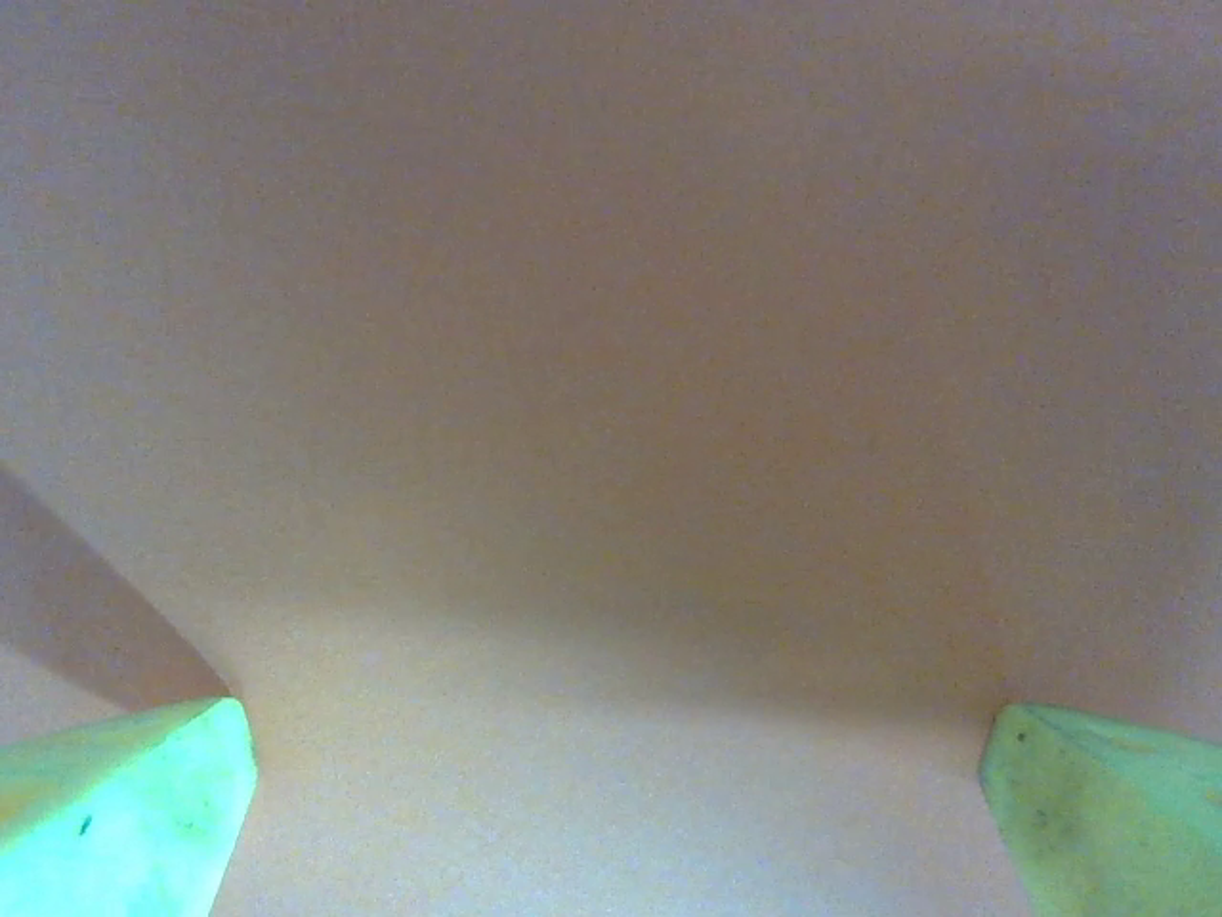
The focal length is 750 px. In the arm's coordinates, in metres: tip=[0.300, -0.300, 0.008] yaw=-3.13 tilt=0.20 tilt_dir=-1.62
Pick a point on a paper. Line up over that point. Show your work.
Paper: pixel (611, 383)
Spot straight below the gripper: (619, 692)
Offset right in the image ≈ -0.001 m
Offset up in the image ≈ 0.041 m
Image right, in the arm's axes = (cos(yaw), sin(yaw)) = (cos(-3.13), sin(-3.13)) = (-1.000, -0.012)
Image up, in the arm's axes = (-sin(yaw), cos(yaw)) = (0.012, -1.000)
Move = offset right × image right + offset up × image up = -0.001 × (-1.000, -0.012) + 0.041 × (0.012, -1.000) = (0.001, -0.041) m
New position = tip + move = (0.300, -0.300) + (0.001, -0.041) = (0.301, -0.341) m
Length of the move = √(0.001² + (-0.041)²) = 0.041 m
Lined up before moving (within 0.02 m)? 0.041 ≥ 0.02, so no
